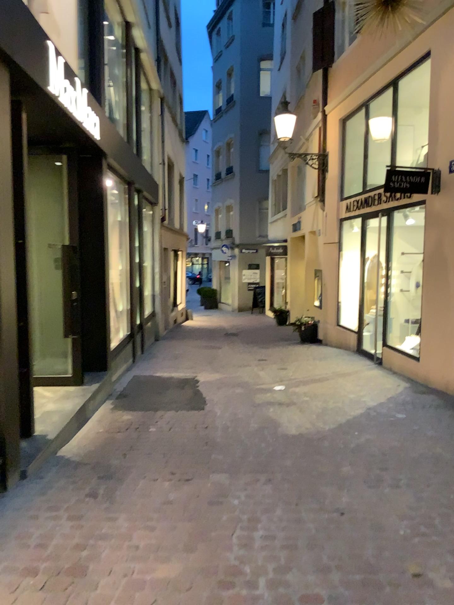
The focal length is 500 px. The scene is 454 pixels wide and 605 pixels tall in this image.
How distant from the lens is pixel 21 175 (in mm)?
3256

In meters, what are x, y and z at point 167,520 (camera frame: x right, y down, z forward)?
(-0.33, 1.27, 2.85)

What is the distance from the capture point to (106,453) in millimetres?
3982

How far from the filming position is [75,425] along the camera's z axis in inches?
179

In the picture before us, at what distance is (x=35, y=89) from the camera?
3.57 metres

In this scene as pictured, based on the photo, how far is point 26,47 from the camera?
323 cm

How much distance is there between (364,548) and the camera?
8.49 feet

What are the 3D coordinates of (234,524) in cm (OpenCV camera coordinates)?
(4, 127, 280)

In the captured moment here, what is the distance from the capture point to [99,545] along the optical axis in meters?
2.55

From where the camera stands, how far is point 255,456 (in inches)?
157

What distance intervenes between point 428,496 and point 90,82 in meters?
4.48

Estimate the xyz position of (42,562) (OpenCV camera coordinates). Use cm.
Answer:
(-88, 127, 241)

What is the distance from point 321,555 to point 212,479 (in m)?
1.12

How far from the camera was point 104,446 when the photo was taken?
13.6ft

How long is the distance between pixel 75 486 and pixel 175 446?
107cm

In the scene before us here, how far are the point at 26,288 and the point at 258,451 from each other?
2200 millimetres
